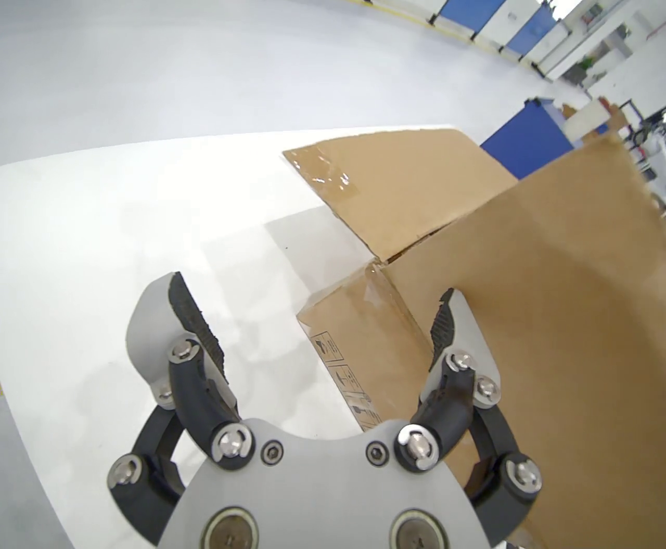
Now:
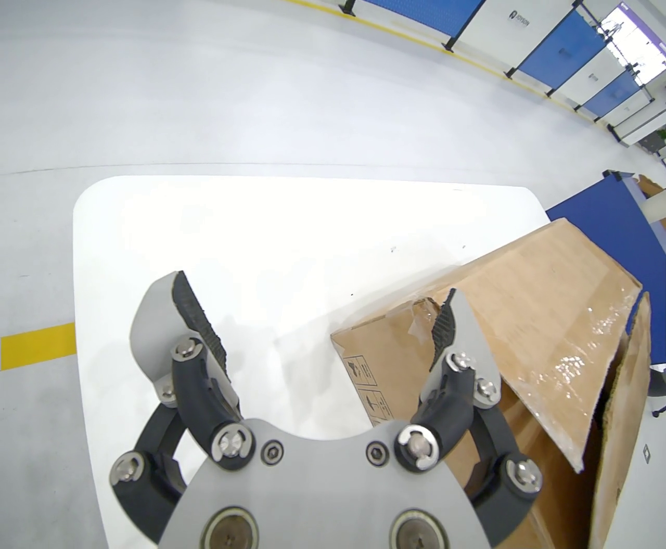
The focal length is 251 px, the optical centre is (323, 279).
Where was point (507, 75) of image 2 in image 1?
[429, 22]
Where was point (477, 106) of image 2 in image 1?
[405, 57]
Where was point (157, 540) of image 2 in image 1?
on the gripper
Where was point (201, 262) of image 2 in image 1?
[108, 238]
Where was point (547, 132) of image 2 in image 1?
[475, 76]
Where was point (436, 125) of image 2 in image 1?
[366, 80]
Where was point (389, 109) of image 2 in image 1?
[316, 68]
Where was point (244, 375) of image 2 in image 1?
hidden
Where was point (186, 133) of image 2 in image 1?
[95, 122]
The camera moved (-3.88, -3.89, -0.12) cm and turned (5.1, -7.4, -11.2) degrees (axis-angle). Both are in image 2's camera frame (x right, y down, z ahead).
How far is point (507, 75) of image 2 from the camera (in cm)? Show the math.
Same point in image 1: (429, 22)
Lens distortion: too large to triangulate
Depth by eye ≈ 339.9 cm
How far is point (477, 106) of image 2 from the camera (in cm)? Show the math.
Same point in image 1: (405, 57)
Lens distortion: too large to triangulate
Depth by eye ≈ 254.8 cm
